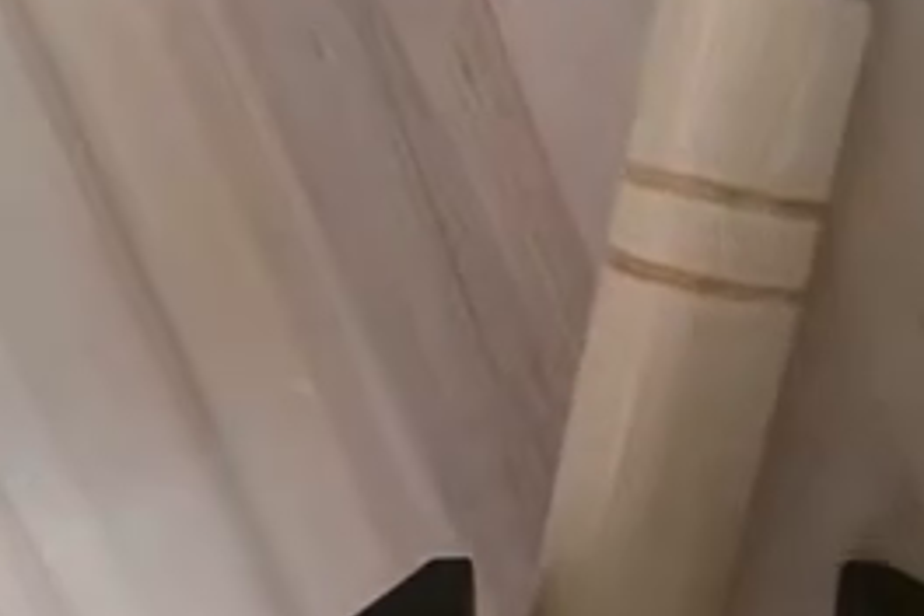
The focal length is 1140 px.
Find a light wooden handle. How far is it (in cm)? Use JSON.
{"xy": [757, 33], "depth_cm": 8.5}
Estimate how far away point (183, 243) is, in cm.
12.0
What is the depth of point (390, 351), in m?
0.115
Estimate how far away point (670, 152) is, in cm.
8.9
